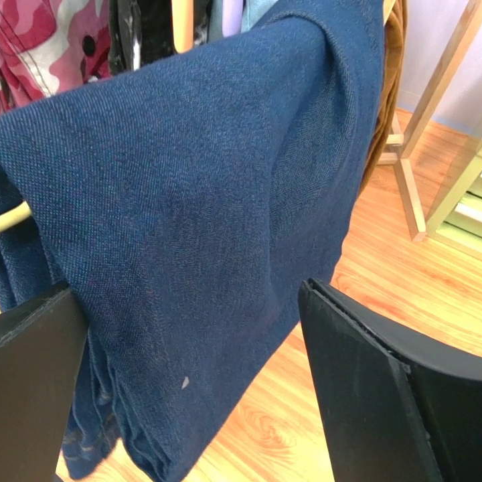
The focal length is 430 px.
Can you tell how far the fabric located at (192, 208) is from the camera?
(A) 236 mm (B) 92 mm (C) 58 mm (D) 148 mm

D

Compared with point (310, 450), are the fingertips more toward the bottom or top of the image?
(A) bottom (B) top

B

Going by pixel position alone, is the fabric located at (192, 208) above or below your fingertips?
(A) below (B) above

B

